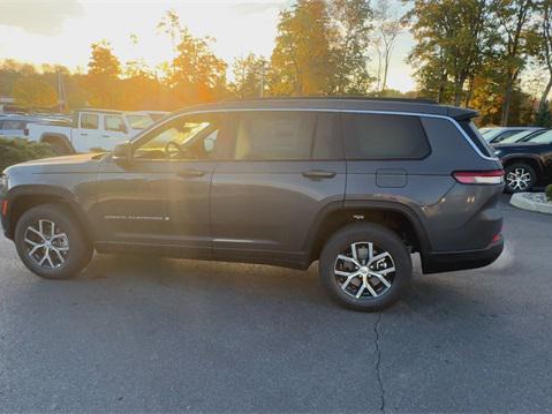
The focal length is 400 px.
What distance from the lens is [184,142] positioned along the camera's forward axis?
434 centimetres

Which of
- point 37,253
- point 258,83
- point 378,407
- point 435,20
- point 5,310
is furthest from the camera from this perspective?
point 258,83

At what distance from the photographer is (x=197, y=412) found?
2354mm

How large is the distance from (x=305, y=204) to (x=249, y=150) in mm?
745

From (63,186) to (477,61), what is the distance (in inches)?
1283

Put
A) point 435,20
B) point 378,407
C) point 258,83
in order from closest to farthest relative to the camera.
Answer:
point 378,407 → point 435,20 → point 258,83

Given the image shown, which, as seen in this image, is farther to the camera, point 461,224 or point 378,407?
point 461,224

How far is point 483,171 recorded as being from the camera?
3.51 m

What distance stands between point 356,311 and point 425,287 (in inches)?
42.5

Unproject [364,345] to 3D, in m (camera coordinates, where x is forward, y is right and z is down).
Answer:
(3.18, 0.69, 1.09)

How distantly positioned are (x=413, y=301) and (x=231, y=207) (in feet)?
6.66

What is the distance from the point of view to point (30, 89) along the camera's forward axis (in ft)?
206

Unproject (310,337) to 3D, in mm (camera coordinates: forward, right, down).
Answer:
(3258, 277, 1058)

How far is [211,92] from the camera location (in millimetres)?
37583

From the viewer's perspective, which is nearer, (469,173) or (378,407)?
(378,407)

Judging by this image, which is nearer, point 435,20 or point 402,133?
point 402,133

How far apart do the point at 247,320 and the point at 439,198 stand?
1962 mm

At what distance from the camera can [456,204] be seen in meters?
3.50

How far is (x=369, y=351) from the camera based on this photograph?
310 cm

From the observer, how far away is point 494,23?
29.5 m

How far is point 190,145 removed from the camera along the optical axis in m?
4.15

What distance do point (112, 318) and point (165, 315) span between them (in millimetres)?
452

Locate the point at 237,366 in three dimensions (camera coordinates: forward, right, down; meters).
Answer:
(2.81, -0.27, 1.13)
